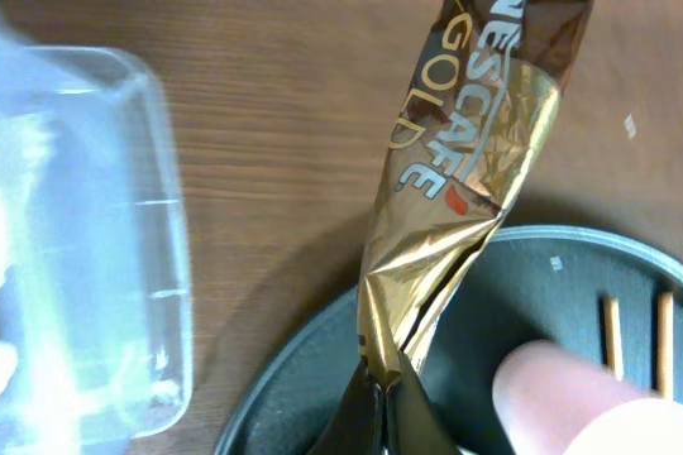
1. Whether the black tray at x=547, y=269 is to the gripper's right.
yes
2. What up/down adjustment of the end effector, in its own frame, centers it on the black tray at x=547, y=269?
2.2 in down
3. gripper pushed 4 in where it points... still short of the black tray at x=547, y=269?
yes
